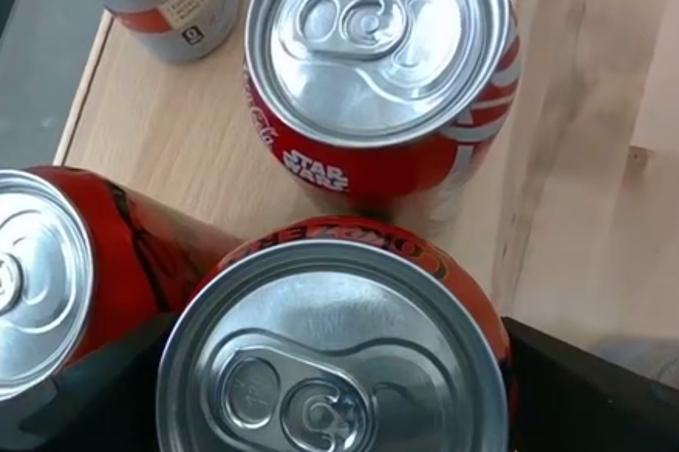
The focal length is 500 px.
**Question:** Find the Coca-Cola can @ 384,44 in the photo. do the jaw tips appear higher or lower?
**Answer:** Lower.

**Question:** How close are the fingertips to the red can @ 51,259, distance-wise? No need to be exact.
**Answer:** Approximately 66 mm.

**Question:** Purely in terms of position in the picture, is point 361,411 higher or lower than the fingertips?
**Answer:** Lower.

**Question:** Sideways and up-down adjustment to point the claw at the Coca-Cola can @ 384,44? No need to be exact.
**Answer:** Right by 10 mm, up by 60 mm.

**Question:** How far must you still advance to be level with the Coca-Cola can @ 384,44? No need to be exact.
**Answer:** Approximately 13 mm.

